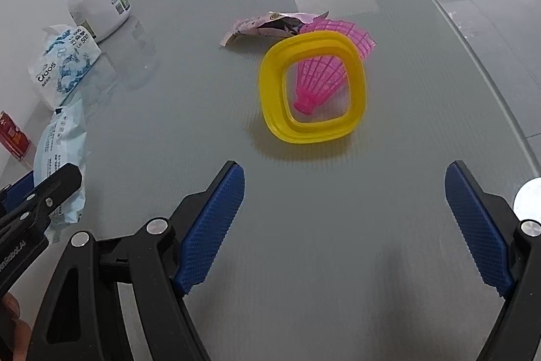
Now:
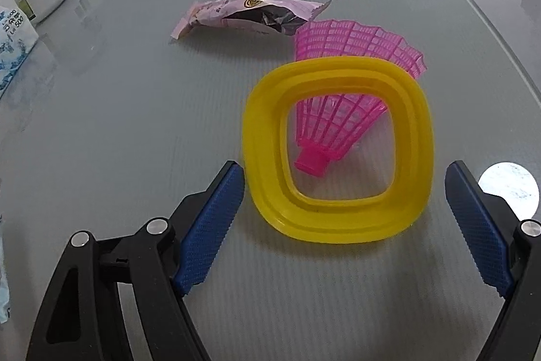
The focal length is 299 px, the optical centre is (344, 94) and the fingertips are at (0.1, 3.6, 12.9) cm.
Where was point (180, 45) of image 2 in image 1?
[227, 51]
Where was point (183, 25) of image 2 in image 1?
[229, 36]
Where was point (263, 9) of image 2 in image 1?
[283, 20]
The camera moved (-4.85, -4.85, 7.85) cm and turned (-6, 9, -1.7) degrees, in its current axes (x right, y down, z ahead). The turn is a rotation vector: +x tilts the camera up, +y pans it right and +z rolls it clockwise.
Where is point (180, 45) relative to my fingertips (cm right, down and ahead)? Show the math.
Match in image 1: (227, 51)
Lens distortion: large, but it has little effect on this depth
With the camera's turn undone = (227, 51) rotated by (6, -9, 1.7) degrees = (167, 9)
Disparity in y = 9 - 45 = -36 px
Pixels from centre = 9 - 94 = -85 px
Depth = (focal length * move down - pixels from centre * move ahead) / disparity = (299 * (-4.85) - (-85) * 7.85) / (-36) = (-1450.15 - (-667.25)) / (-36) = -782.9 / (-36) = 21.7 cm
Right of the camera ≈ -13.5 cm
Down from the camera ≈ -4.1 cm
From the fingertips = (right, down, depth) - fingertips = (-13.5, -4.1, 21.7) - (0.1, 3.6, 12.9) = (-13.6, -7.7, 8.8) cm
Between the fingers? no
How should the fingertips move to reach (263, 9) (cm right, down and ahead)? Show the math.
Match in image 1: (283, 20)
Lens distortion: small
With the camera's turn undone = (283, 20) rotated by (6, -9, 1.7) degrees = (232, -21)
Disparity in x = 232 - 263 = -31 px
Pixels from centre = 232 - 344 = -112 px
Depth = (focal length * move right - pixels from centre * move ahead) / disparity = (299 * (-4.85) - (-112) * 7.85) / (-31) = (-1450.15 - (-879.2)) / (-31) = -570.95 / (-31) = 18.4 cm
Right of the camera ≈ -5.3 cm
Down from the camera ≈ -5.5 cm
From the fingertips = (right, down, depth) - fingertips = (-5.3, -5.5, 18.4) - (0.1, 3.6, 12.9) = (-5.4, -9.1, 5.5) cm
Between the fingers? no
